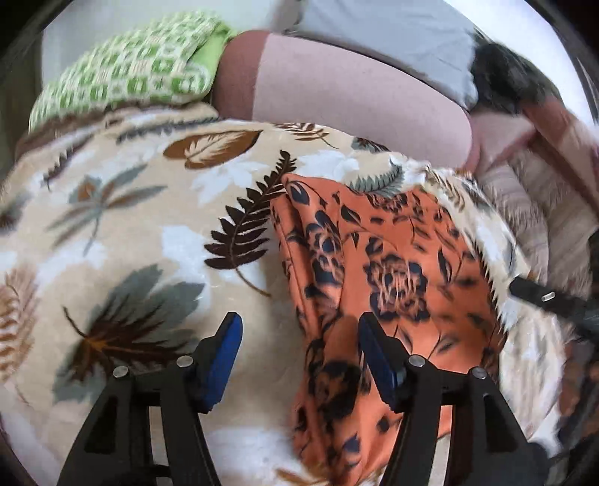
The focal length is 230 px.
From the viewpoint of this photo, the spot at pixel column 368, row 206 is 22.7 cm away.
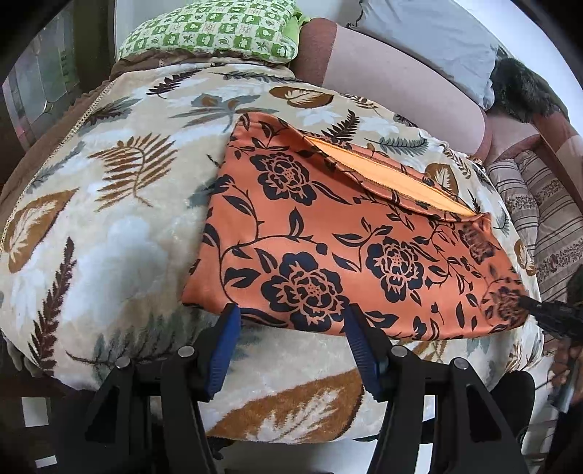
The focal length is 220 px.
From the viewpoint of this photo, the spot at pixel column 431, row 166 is 41.0 cm away.
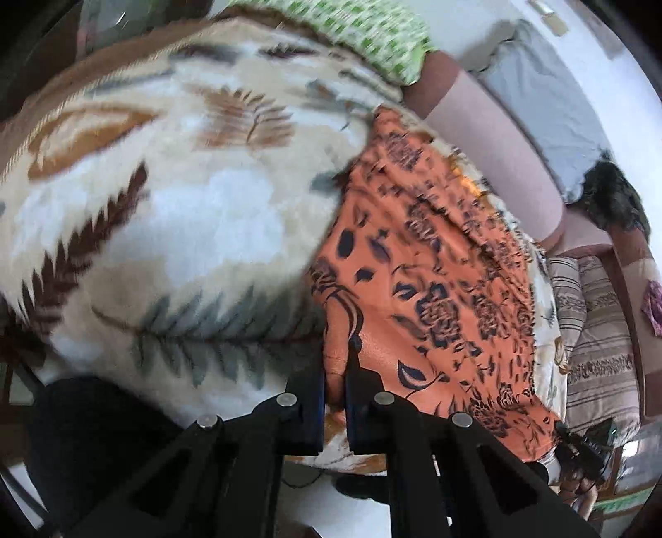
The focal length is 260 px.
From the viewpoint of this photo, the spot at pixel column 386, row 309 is 21.7 cm away.
